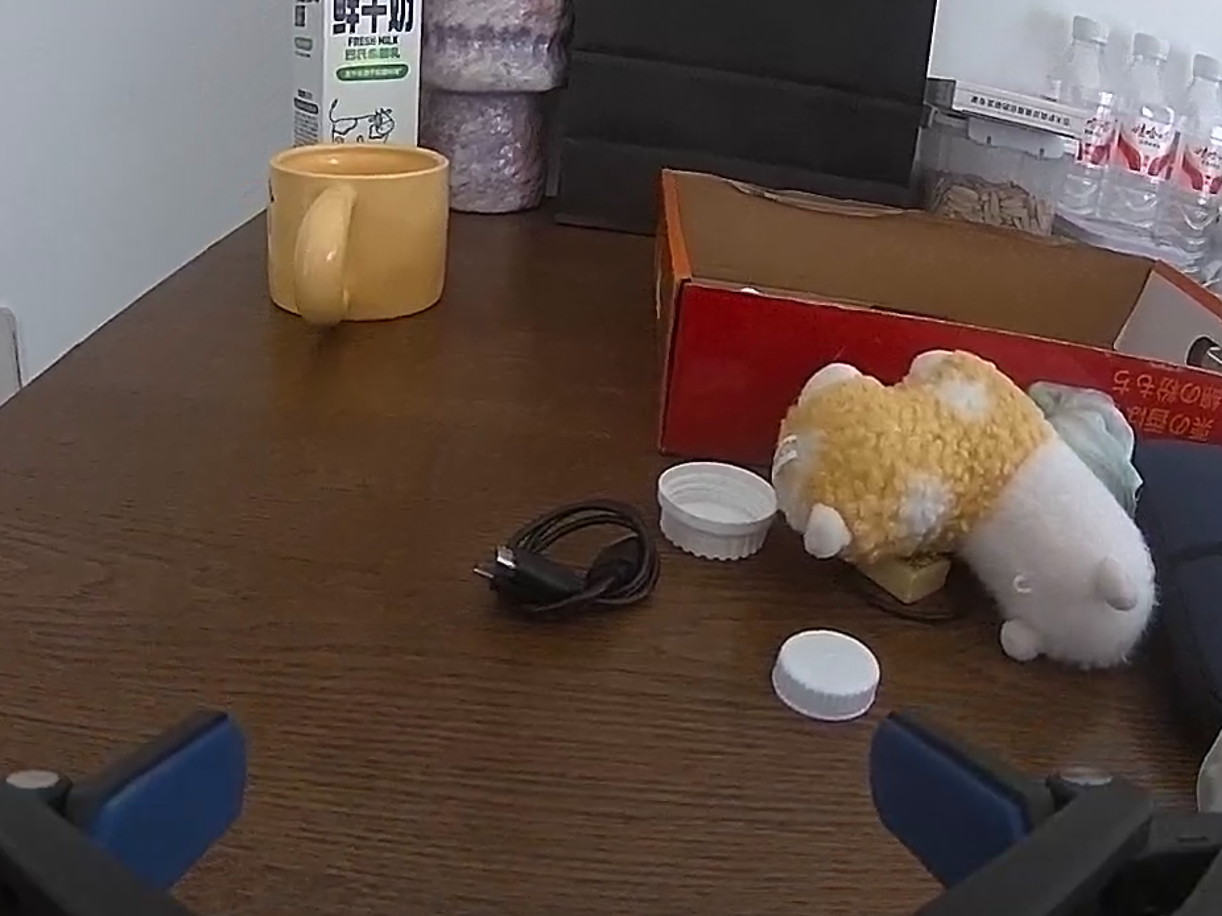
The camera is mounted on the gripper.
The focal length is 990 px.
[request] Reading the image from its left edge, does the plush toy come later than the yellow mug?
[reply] Yes.
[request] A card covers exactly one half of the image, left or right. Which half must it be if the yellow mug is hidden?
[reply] Left.
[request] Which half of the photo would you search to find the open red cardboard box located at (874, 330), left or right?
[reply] Right.
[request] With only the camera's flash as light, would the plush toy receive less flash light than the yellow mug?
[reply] No.
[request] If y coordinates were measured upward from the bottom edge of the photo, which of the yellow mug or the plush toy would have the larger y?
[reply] The yellow mug.
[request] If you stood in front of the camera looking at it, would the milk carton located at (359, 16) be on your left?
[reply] No.
